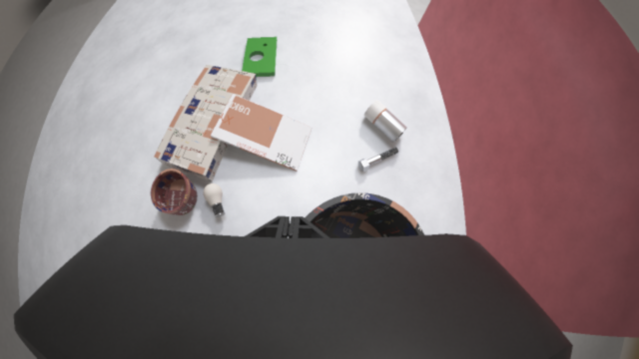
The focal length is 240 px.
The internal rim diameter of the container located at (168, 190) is 1.6in.
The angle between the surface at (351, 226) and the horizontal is 0°.
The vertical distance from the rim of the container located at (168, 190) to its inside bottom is 1.0in.
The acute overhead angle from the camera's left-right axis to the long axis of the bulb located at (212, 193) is 66°.
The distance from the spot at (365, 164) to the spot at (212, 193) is 6.6in.
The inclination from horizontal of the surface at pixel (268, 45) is 1°.
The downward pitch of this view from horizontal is 72°.
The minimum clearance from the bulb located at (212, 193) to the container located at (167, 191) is 0.4in.
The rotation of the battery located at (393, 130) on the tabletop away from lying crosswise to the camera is 45°.
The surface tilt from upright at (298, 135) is 75°.
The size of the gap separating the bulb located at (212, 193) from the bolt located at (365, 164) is 6.0in.
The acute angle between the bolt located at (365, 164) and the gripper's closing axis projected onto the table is 26°.
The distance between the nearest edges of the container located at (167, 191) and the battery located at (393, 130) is 8.4in.
